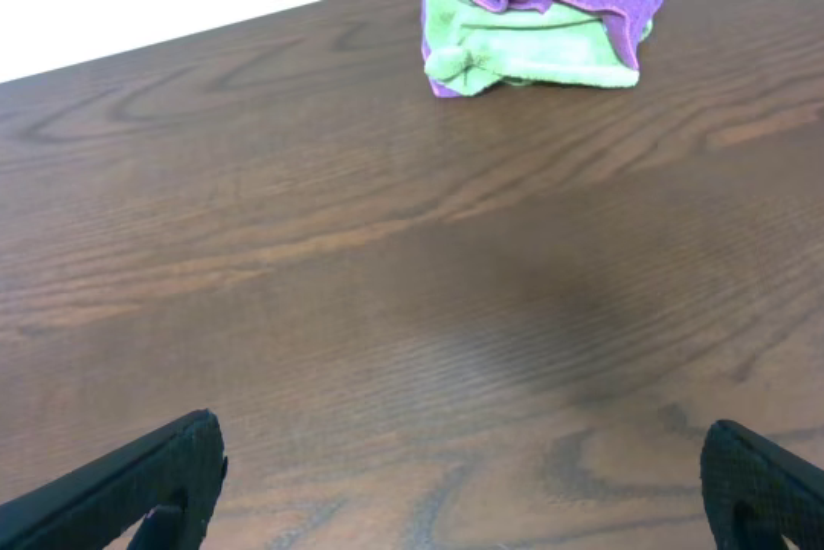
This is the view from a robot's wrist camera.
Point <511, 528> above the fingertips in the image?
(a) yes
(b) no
b
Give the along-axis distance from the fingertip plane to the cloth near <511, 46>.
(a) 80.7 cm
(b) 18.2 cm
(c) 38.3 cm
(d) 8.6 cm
c
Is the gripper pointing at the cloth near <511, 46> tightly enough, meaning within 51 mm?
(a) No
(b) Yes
a
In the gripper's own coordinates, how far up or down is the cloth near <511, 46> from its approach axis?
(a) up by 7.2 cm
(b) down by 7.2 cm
a
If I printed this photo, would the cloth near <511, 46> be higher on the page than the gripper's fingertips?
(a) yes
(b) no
a
